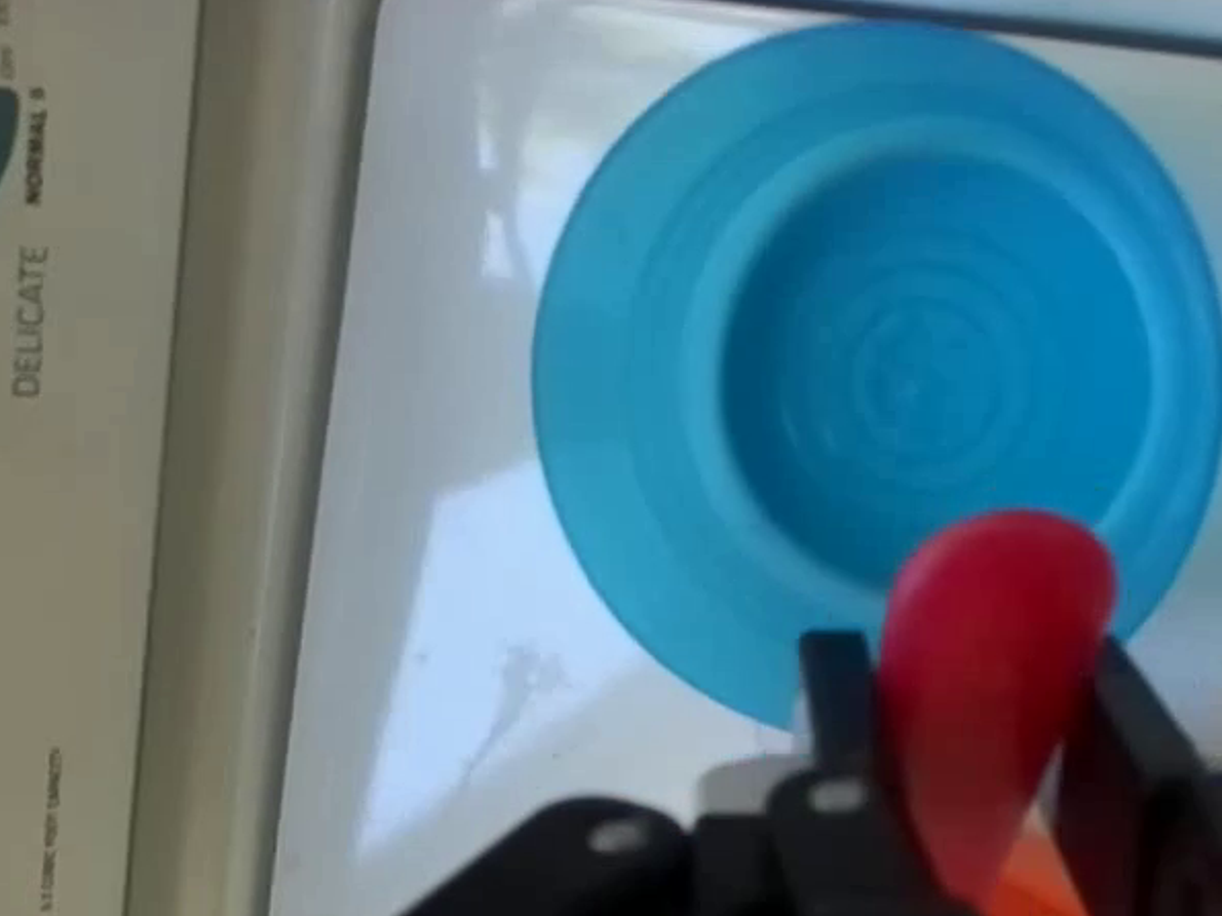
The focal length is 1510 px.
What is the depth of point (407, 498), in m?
0.35
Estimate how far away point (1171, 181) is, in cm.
25.4
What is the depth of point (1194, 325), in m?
0.26
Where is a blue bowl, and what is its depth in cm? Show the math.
Position in the image: (882, 339)
Endpoints: (539, 444), (1208, 267)
Size in pixels = √((1208 − 539)² + (444 − 267)²) = 692 px
Actual size ≈ 11.9 cm
Depth = focal length × actual size ÷ size in pixels = 1510 × 11.9 ÷ 692 = 26.0 cm
